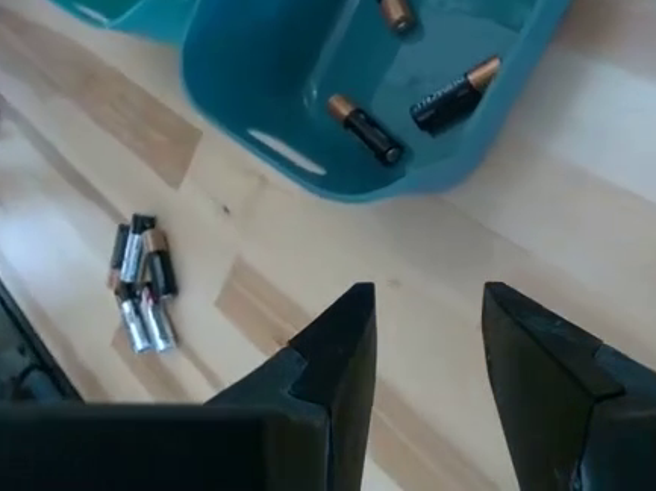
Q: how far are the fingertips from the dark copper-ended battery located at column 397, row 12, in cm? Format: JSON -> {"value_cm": 19}
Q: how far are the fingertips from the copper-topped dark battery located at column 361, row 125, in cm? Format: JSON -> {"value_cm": 16}
